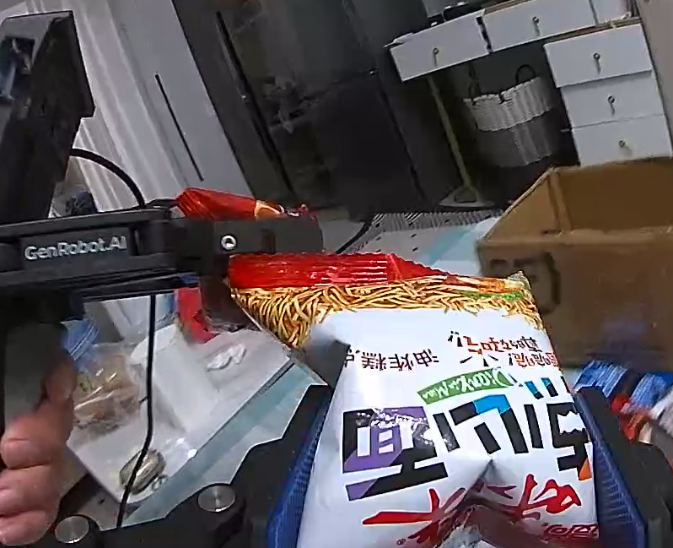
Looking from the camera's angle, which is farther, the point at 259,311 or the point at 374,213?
the point at 374,213

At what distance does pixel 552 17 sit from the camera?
1570 mm

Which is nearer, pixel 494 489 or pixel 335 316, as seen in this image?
pixel 494 489

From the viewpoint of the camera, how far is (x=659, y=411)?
0.280m

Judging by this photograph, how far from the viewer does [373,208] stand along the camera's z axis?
8.950 feet

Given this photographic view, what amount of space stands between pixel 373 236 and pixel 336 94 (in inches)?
28.50

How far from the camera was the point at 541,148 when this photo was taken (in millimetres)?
1955

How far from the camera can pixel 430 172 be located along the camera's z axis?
2.408m

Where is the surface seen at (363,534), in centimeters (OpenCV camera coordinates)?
(0.3, 4.5, 8.3)

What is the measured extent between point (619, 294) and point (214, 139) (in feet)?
11.136

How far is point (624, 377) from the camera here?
30.2 centimetres

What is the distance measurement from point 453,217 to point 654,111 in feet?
3.348

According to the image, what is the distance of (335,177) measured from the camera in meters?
2.799

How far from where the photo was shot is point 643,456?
7.8 centimetres

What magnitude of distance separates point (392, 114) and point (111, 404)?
182.1 cm

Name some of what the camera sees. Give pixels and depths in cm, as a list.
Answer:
- white noodle-snack bag (455, 422): 9.1 cm
- box (649, 262): 28.2 cm

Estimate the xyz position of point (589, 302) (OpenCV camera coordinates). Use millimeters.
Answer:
(177, 21, 332)

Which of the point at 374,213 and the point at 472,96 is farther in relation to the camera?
the point at 374,213
